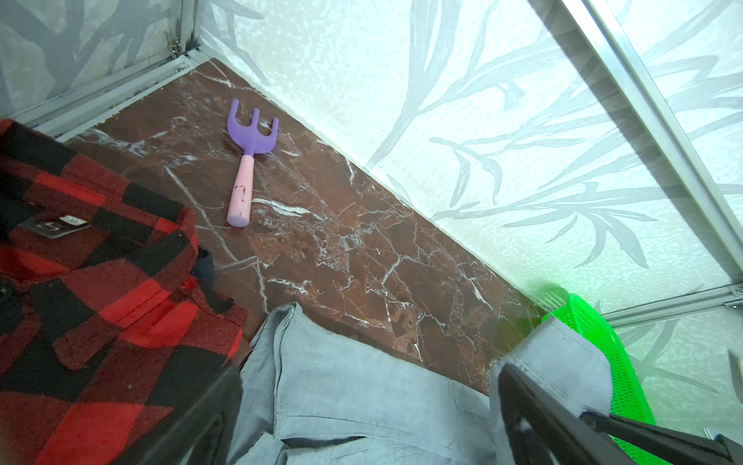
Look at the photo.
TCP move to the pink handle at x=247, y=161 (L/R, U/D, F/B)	left 16.9 centimetres; up 0.5 centimetres; forward 31.2 centimetres
